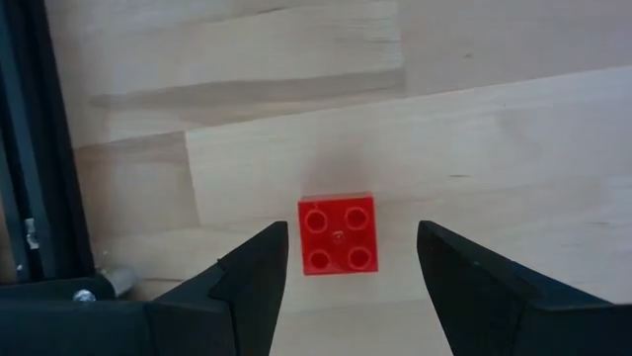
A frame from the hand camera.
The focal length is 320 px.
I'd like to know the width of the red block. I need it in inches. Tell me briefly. 1.2 in wide.
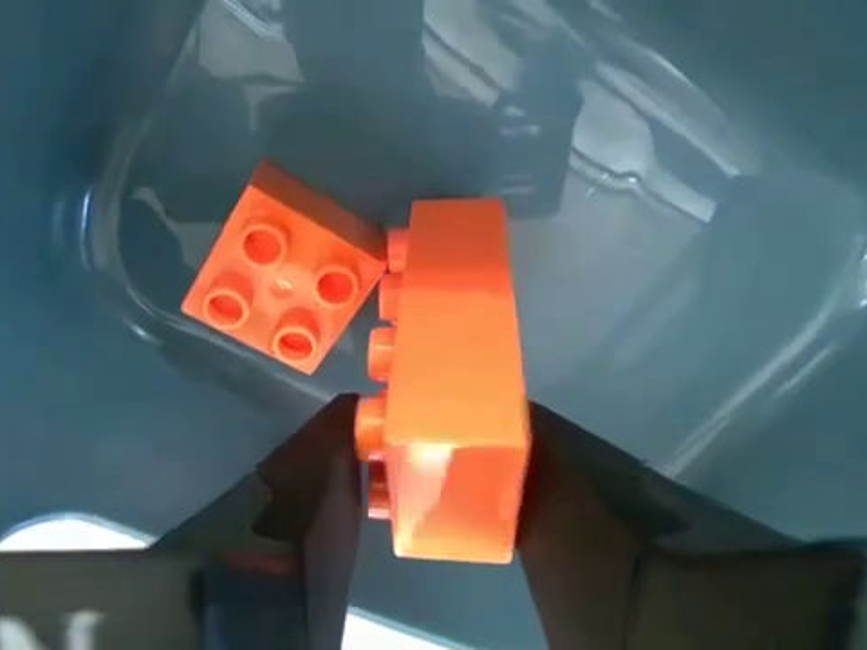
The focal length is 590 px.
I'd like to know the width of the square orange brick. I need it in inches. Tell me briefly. 1.3 in wide.
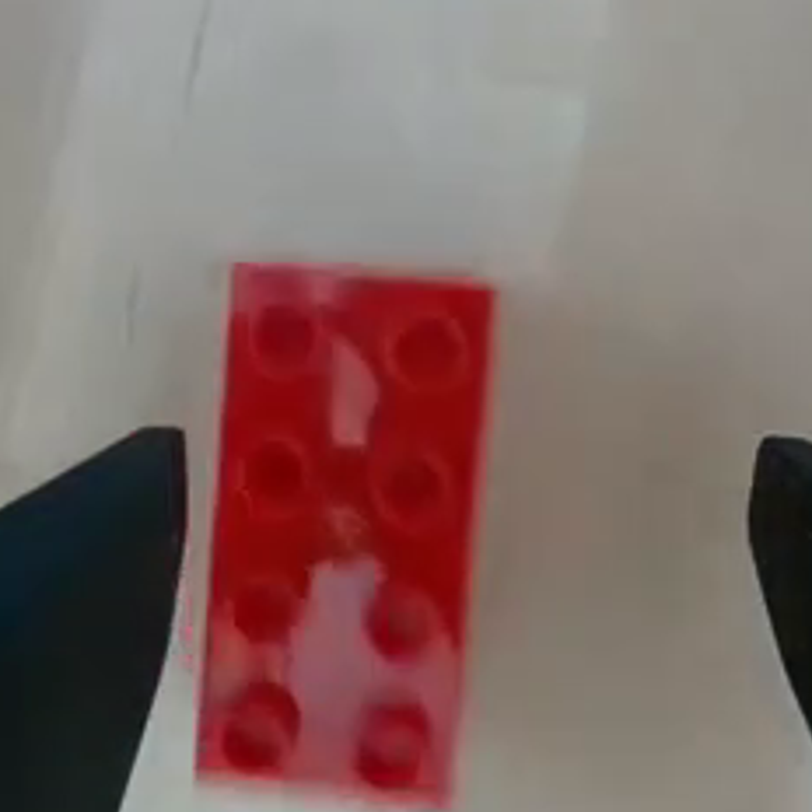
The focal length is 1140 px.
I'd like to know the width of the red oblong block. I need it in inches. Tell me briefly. 1.2 in wide.
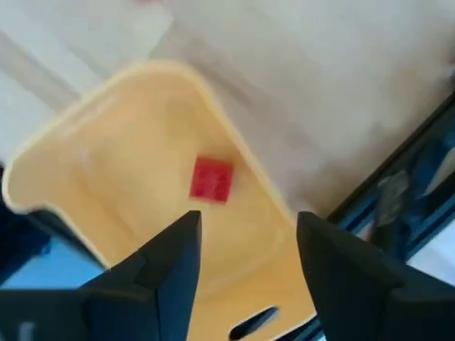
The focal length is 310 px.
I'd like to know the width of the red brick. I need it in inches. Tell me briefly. 1.3 in wide.
